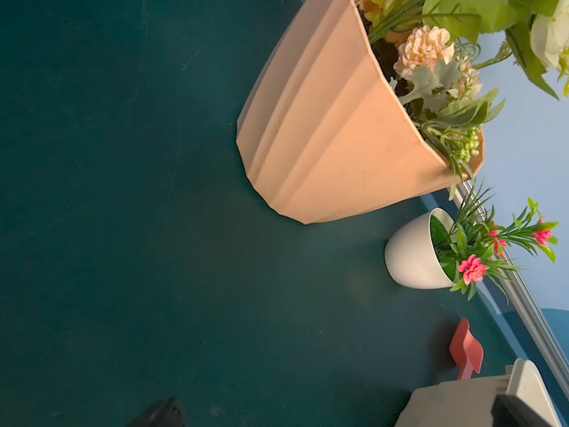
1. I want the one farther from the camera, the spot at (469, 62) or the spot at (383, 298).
The spot at (383, 298)
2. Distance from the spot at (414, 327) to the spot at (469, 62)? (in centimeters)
~31.5 centimetres
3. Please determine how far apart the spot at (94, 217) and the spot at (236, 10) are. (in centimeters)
~27.0 centimetres
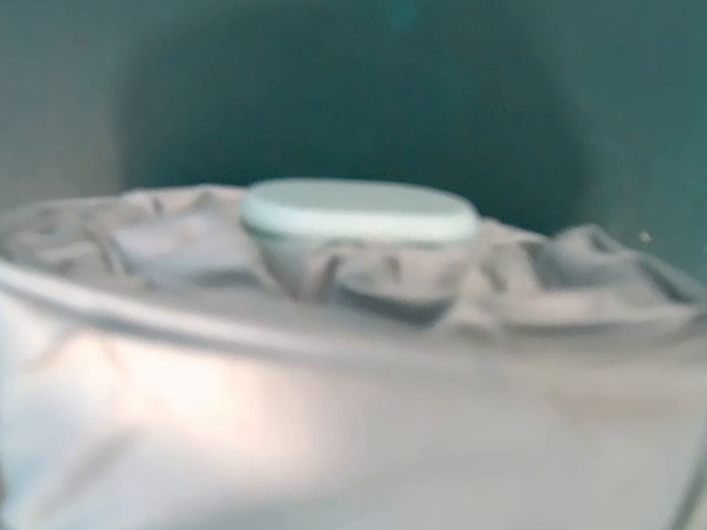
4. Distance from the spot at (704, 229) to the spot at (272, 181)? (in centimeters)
~5.3 centimetres
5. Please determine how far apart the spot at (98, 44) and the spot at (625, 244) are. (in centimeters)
~6.5 centimetres
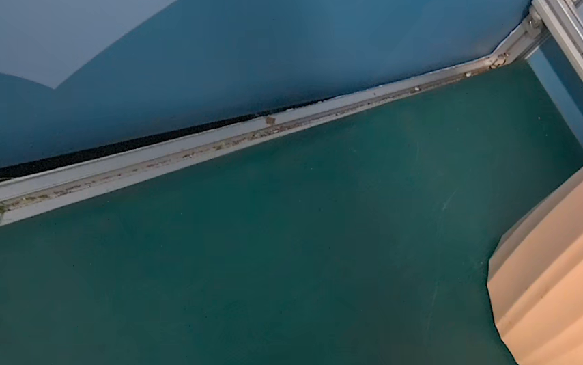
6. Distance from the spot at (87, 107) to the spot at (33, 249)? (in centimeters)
~8.9 centimetres
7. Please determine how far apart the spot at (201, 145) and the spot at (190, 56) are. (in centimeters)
~6.4 centimetres
